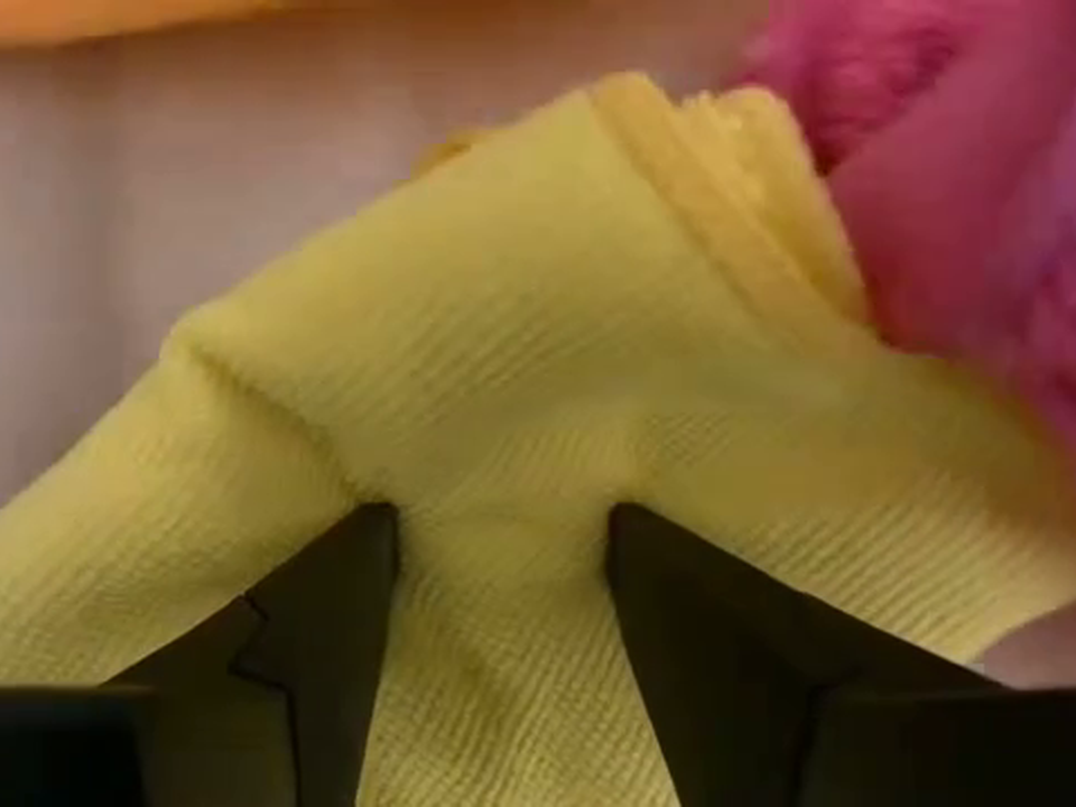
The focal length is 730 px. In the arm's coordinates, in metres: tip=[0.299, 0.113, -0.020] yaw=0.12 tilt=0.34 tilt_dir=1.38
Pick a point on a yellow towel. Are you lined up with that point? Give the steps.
Yellow towel: pixel (568, 339)
Where the gripper would land: (514, 530)
Error right in the image ~ 0.002 m
Error up in the image ~ 0.027 m
Image right, in the arm's axes = (cos(yaw), sin(yaw)) = (cos(0.12), sin(0.12)) = (0.993, 0.120)
Image up, in the arm's axes = (-sin(yaw), cos(yaw)) = (-0.120, 0.993)
Move = error right * image right + error up * image up = 0.002 * (0.993, 0.120) + 0.027 * (-0.120, 0.993) = (-0.001, 0.027) m
Goal = tip + move = (0.299, 0.113) + (-0.001, 0.027) = (0.298, 0.140) m
Distance to move = sqrt((-0.001)**2 + 0.027**2) = 0.027 m
Lined up (within 0.02 m)? 0.027 >= 0.02, so no
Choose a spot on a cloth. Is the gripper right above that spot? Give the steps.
Cloth: pixel (976, 104)
Where the gripper would land: (514, 530)
Error right in the image ~ 0.050 m
Error up in the image ~ 0.055 m
Image right, in the arm's axes = (cos(yaw), sin(yaw)) = (cos(0.12), sin(0.12)) = (0.993, 0.120)
Image up, in the arm's axes = (-sin(yaw), cos(yaw)) = (-0.120, 0.993)
Move = error right * image right + error up * image up = 0.050 * (0.993, 0.120) + 0.055 * (-0.120, 0.993) = (0.043, 0.061) m
Goal = tip + move = (0.299, 0.113) + (0.043, 0.061) = (0.342, 0.174) m
Distance to move = sqrt(0.043**2 + 0.061**2) = 0.075 m
Lined up (within 0.02 m)? 0.075 >= 0.02, so no
